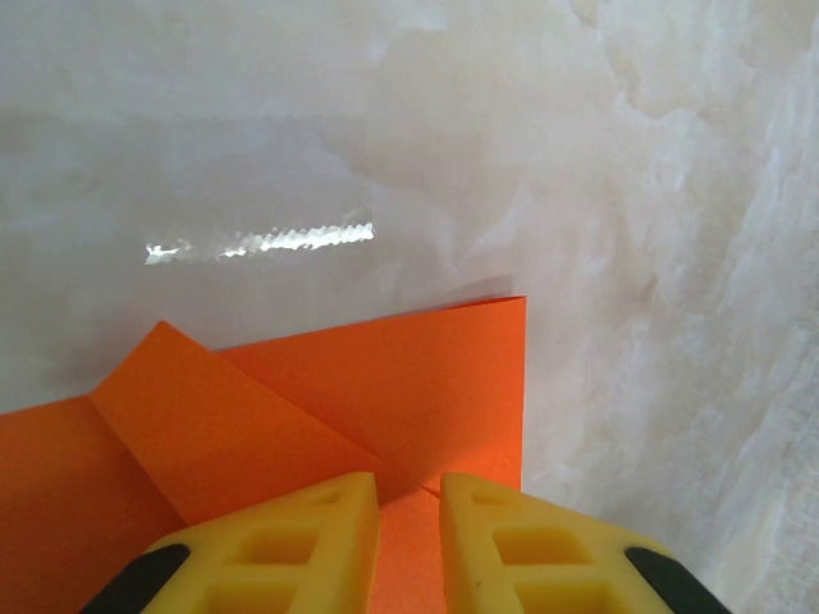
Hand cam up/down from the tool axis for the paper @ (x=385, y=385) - up
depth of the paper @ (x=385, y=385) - 9 cm
